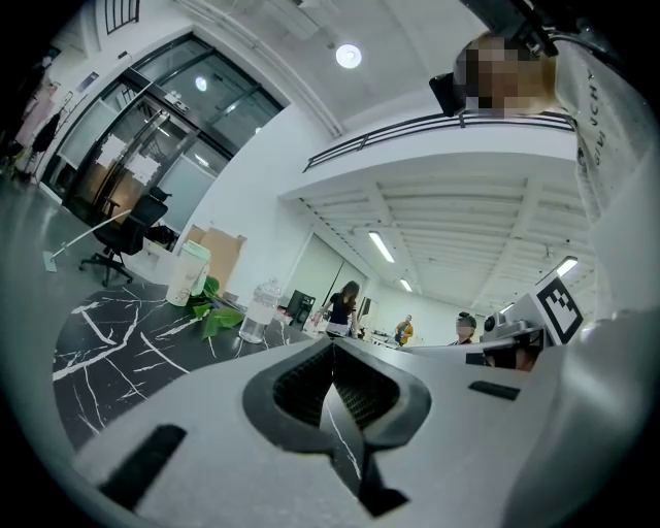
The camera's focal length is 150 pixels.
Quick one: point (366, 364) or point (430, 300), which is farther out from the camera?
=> Point (430, 300).
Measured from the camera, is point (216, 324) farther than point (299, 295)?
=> No.
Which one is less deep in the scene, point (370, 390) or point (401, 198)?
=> Point (370, 390).
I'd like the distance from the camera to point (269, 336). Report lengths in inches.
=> 19.7 inches.
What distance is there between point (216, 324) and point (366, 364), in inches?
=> 17.8 inches.
